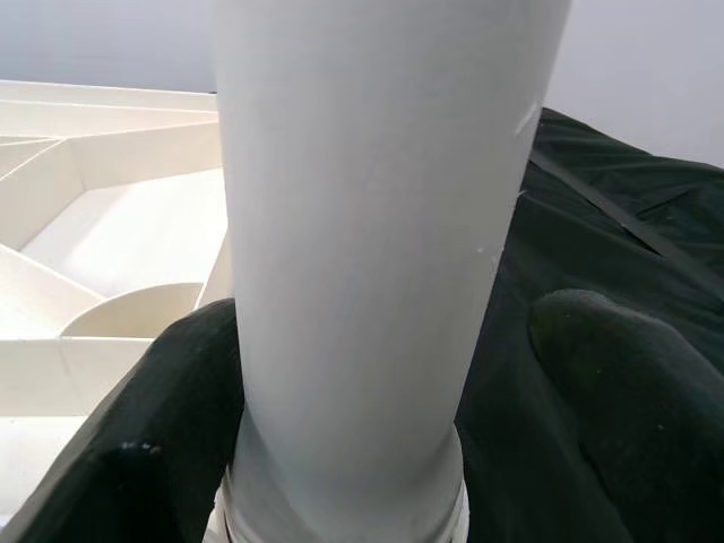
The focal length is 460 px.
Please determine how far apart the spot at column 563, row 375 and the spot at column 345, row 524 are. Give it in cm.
The straight-line distance between the spot at column 563, row 375 and the spot at column 345, row 524 is 4.6 centimetres.
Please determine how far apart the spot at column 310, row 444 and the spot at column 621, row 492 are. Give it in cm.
The straight-line distance between the spot at column 310, row 444 and the spot at column 621, row 492 is 4.7 centimetres.
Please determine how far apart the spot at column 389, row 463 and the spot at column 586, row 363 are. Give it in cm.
The straight-line distance between the spot at column 389, row 463 and the spot at column 586, row 363 is 3.7 centimetres.
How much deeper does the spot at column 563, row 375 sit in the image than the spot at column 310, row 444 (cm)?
The additional distance from the camera to the spot at column 563, row 375, beyond the spot at column 310, row 444, is 2.1 centimetres.
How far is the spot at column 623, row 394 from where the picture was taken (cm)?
The spot at column 623, row 394 lies at roughly 6.8 centimetres from the camera.
